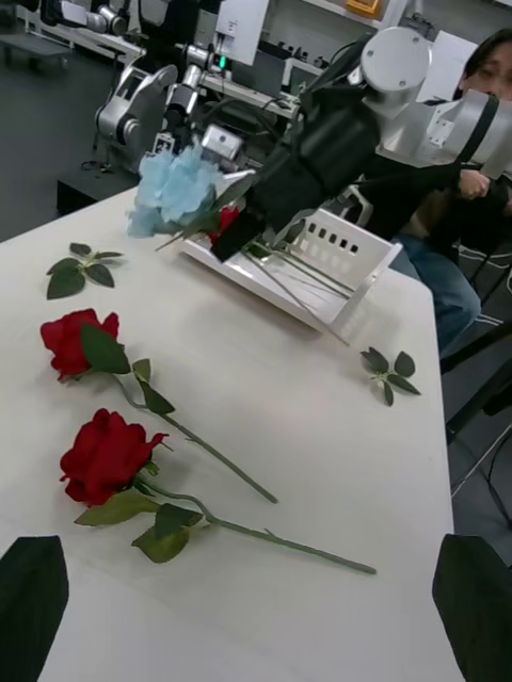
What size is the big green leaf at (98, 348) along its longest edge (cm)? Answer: about 6.6 centimeters
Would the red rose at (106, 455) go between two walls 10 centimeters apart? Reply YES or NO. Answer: YES
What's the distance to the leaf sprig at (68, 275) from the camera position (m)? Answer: about 0.614 meters
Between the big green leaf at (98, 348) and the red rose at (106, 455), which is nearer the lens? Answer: the red rose
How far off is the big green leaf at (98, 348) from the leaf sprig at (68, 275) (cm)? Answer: about 23.2 centimeters
